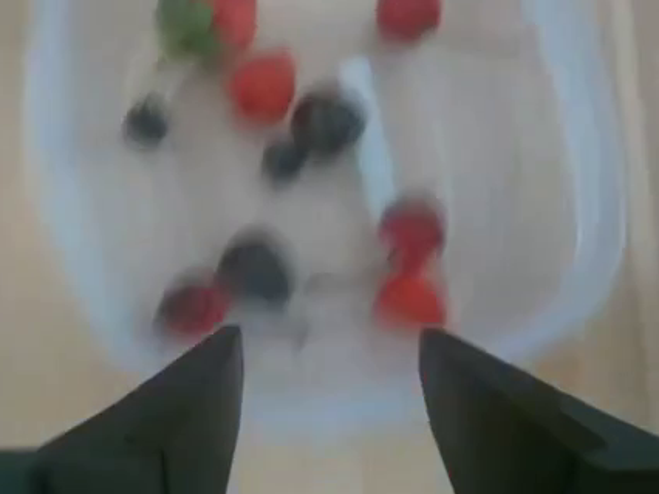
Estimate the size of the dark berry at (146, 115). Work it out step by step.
Real span ≈ 1.7 cm
Edges: (146, 98), (146, 146)
Apparent span = 146 - 98 = 48 px
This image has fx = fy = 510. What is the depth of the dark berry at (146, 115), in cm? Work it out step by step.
Depth = focal length × real span / apparent span = 510 × 1.7 / 48 = 18.1 cm
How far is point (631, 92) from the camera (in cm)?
21.2
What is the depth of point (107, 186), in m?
0.180
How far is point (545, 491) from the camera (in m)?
0.067
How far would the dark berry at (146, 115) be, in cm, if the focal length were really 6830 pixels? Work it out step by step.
Depth = focal length × real span / apparent span = 6830 × 1.7 / 48 = 241.9 cm
